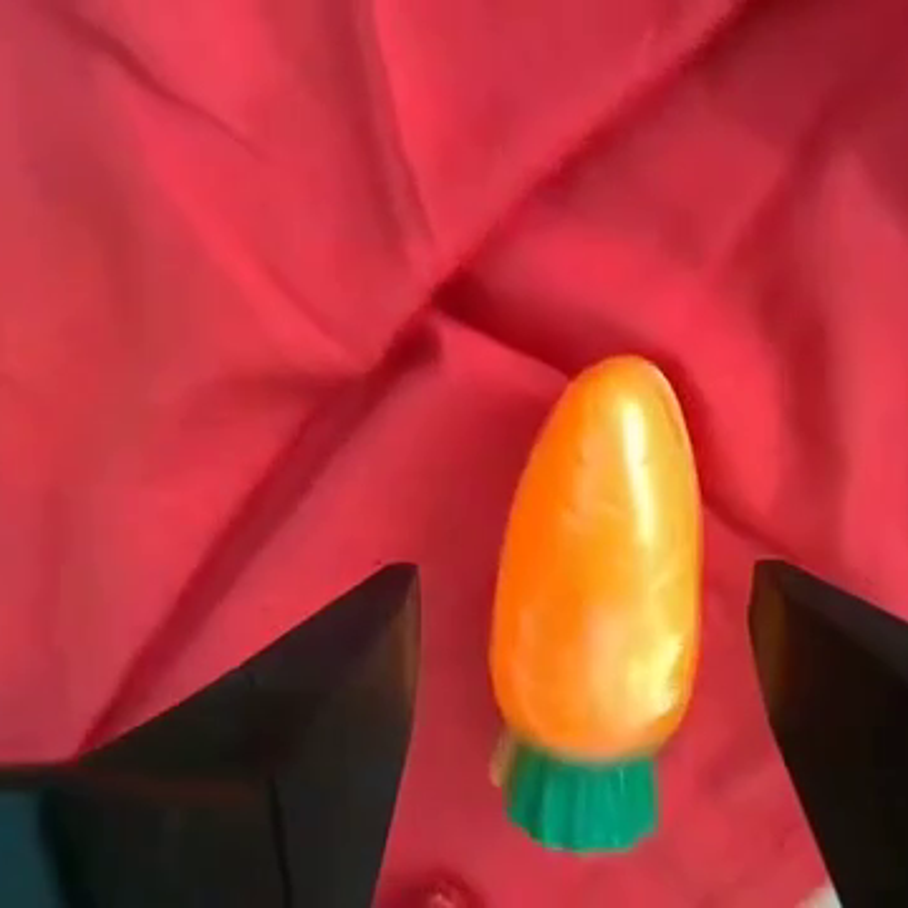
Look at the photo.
Operator: Would someone who claims the red cloth at column 286, row 223 lies left of the image centre be mistaken? Return JSON.
Robot: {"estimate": "no"}
Operator: Placing a thin print of this photo face up on a lightbox and looking down, which side would the carrot appear on: left or right? Return JSON.
Robot: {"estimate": "right"}
Operator: After spinning the image half a turn, is the red cloth at column 286, row 223 on the right-hand side? Return JSON.
Robot: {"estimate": "yes"}
Operator: Is a small rightward camera yaw a good way to centre the carrot? Return JSON.
Robot: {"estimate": "yes"}
